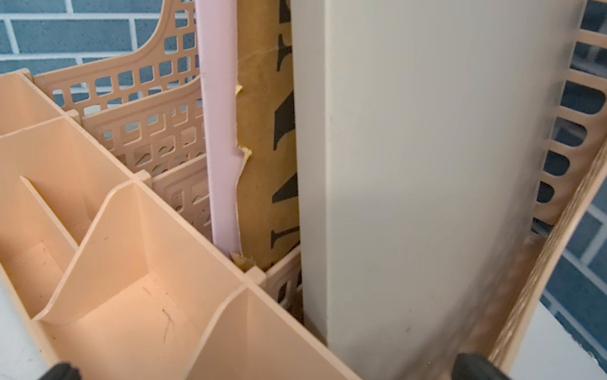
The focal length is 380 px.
Is the surface at [237, 369] nearer the camera than the surface at [284, 54], or is it the reverse? the surface at [284, 54]
Is the surface at [63, 130] nearer the camera than the surface at [337, 106], or is it the reverse? the surface at [337, 106]
Is the surface at [490, 249] nearer the camera than the surface at [527, 210], or is it the reverse? the surface at [490, 249]
Looking at this photo, what's the depth of the surface at [360, 198]? [inches] roughly 5.0 inches
How distant is the surface at [237, 369] from the surface at [337, 106]? [inches] roughly 4.5 inches
How much is the distance from the surface at [63, 130] to the surface at [527, 210]? [inches] roughly 12.6 inches
So how far is the surface at [490, 249] from the surface at [284, 54]? [inches] roughly 7.2 inches
